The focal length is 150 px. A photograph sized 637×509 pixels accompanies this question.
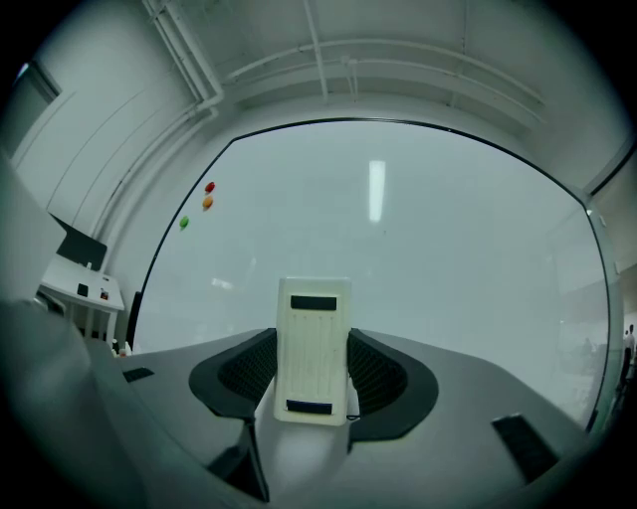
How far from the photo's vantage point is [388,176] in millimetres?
193

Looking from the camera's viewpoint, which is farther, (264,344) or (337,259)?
(337,259)

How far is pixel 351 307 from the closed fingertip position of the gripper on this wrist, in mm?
53

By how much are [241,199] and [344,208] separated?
0.19 m

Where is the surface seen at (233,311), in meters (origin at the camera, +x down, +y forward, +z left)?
(0.073, 0.169, 0.106)

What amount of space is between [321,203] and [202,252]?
8.64 inches

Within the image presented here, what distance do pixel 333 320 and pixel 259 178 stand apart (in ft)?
0.93

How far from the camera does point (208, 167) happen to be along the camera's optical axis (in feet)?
1.24

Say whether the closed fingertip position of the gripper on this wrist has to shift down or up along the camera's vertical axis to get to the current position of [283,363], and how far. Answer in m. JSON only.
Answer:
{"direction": "down", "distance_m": 0.020}

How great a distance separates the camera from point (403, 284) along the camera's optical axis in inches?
5.37

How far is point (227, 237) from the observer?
8.75 inches

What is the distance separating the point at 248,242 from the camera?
20.6 centimetres

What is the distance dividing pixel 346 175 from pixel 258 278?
19.4 cm

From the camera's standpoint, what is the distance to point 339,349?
0.09 metres

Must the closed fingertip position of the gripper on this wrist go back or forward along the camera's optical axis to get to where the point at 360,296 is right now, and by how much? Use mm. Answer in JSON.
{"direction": "forward", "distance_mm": 36}

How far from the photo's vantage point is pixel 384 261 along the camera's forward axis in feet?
0.49

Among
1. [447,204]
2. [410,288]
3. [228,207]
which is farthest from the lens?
[228,207]

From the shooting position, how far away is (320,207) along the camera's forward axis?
198mm

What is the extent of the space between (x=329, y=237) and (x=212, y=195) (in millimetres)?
304

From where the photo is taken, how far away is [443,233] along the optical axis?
14.4 centimetres

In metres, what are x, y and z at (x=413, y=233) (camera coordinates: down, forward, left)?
(-0.024, 0.153, -0.109)

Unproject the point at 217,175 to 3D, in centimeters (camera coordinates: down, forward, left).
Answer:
(-21.0, 33.1, 26.5)

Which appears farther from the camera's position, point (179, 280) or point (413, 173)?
point (179, 280)

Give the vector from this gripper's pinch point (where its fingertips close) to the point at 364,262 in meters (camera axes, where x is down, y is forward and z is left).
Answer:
(-0.044, 0.048, -0.057)

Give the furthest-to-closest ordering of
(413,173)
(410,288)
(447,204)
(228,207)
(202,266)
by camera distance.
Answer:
(228,207) > (202,266) > (413,173) > (447,204) > (410,288)

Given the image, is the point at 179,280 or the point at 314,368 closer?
the point at 314,368
